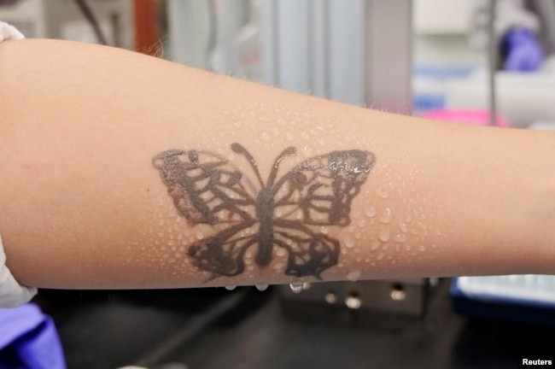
What's the depth of the purple glove near (522, 50) in this frame? Roughly is fine. 1.5 m
